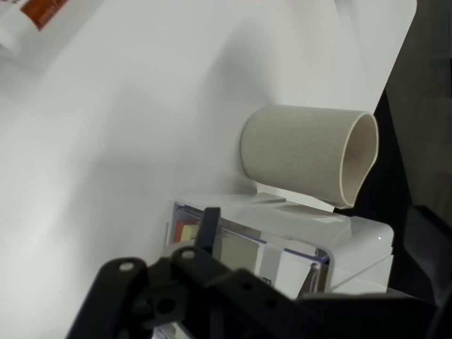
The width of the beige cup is 0.073 m.
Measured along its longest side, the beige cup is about 0.122 m.
